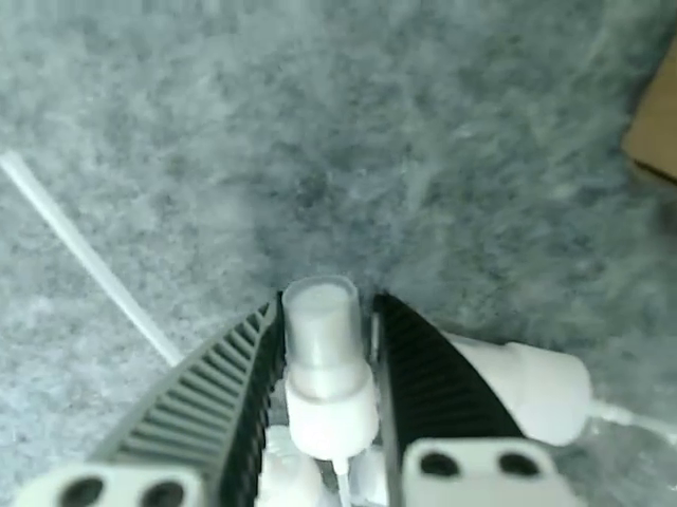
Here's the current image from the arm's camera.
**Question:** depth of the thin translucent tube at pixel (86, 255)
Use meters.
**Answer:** 0.110m

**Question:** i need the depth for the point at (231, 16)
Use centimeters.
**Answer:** 8.5cm

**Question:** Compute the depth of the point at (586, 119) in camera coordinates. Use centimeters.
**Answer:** 9.4cm

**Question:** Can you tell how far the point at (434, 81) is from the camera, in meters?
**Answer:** 0.091m

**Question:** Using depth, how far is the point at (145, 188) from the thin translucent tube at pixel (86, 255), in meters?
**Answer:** 0.023m

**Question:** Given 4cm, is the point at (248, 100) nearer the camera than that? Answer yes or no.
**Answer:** No

